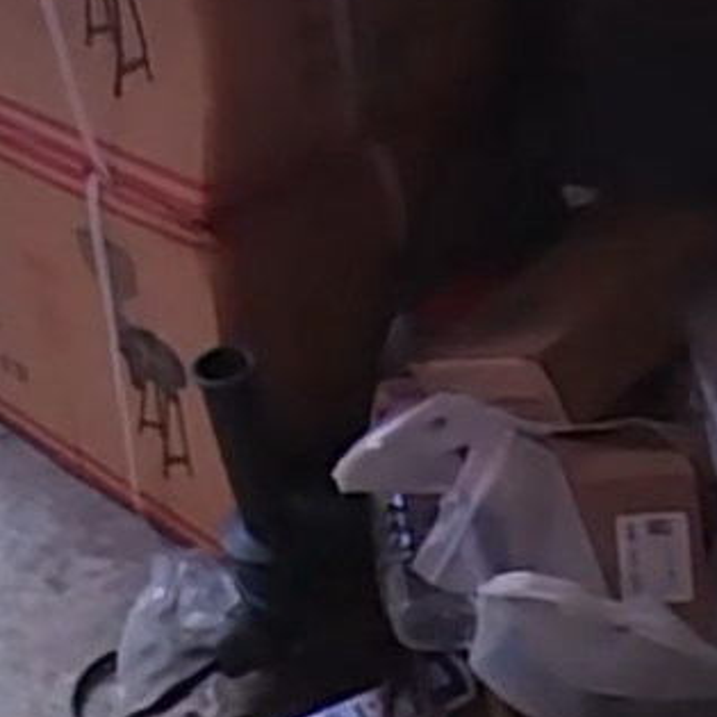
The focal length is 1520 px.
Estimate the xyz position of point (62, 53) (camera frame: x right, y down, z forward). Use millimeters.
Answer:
(-182, -188, 918)

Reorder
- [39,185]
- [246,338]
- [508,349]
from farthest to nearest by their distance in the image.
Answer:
[39,185] → [246,338] → [508,349]

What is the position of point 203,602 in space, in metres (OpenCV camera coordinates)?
(-0.104, 0.163, 1.026)

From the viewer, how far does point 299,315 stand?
92.4 cm

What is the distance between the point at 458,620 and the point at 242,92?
0.31 meters

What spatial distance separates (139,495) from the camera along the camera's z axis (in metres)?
1.10

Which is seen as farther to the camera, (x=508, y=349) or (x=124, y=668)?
(x=124, y=668)

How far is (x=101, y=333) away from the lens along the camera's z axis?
3.390 feet

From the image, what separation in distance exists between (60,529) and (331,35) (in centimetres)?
43.4

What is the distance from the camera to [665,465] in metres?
0.73

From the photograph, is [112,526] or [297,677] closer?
[297,677]

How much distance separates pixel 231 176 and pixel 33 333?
1.048ft

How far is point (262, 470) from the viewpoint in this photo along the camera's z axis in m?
0.91

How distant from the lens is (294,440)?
926 millimetres

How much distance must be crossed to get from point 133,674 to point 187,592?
0.09 meters

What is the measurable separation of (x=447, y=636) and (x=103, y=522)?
1.161 ft

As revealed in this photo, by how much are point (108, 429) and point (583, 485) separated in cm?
46.0

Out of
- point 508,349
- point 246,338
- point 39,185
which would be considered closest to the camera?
point 508,349

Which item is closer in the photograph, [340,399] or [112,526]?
[340,399]

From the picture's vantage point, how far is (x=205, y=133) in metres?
0.84

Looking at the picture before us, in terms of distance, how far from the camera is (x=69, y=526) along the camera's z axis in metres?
1.10

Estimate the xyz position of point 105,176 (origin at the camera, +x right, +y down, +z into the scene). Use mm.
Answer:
(-158, -114, 937)

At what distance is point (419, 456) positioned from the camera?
0.81 meters
